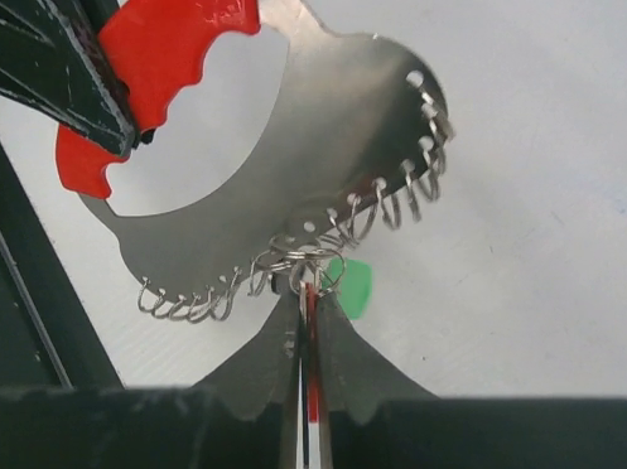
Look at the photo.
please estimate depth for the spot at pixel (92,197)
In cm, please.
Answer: 18.8 cm
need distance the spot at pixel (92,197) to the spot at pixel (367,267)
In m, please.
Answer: 0.161 m
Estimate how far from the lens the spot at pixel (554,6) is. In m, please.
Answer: 0.339 m
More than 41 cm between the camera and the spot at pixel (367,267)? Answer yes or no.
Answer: no
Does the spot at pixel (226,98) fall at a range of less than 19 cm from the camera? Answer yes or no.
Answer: no
